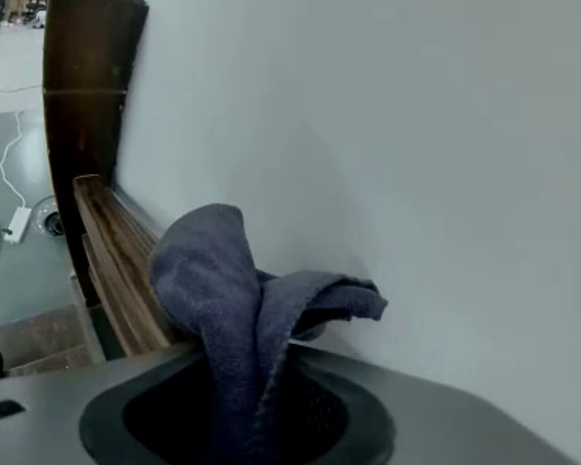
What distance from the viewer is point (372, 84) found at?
109mm

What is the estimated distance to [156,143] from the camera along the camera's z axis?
26.0 centimetres

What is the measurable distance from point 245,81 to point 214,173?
8.5 cm

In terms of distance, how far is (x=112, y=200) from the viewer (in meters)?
0.28

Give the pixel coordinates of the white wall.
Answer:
(478, 123)

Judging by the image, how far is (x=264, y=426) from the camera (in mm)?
80

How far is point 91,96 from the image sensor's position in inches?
10.26

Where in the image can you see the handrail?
(118, 264)

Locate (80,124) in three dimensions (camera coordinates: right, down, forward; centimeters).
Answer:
(-36.5, -19.8, 28.1)

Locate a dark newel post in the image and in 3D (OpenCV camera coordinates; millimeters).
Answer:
(88, 78), at (-310, -253, 234)

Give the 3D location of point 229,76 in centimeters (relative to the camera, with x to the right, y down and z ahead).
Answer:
(-4.7, -13.0, 16.3)

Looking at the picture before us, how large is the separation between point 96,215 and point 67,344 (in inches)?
36.63

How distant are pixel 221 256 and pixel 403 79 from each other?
0.414 feet

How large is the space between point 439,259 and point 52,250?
1.58 metres

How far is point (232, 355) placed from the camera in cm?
8.5

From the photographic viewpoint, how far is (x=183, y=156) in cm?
22.6

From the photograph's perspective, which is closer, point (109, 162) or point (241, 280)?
point (241, 280)

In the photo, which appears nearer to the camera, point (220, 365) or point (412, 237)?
point (220, 365)

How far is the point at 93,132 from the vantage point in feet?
1.02

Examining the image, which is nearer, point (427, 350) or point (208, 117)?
point (427, 350)
